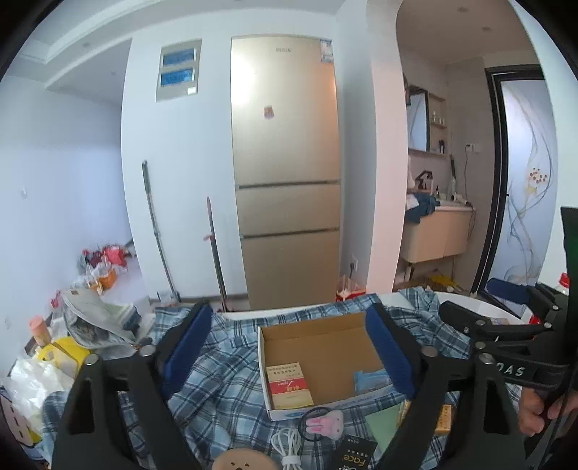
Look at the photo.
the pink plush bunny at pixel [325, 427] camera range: 21.3cm
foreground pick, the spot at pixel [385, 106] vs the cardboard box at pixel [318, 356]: the cardboard box at pixel [318, 356]
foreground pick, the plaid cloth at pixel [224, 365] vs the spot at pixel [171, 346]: the spot at pixel [171, 346]
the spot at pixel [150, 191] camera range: 136.3cm
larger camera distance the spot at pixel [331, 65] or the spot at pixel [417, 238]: the spot at pixel [417, 238]
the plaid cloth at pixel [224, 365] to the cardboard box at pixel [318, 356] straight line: 16.9cm
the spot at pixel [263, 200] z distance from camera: 103.8cm
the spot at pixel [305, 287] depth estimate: 123.4cm
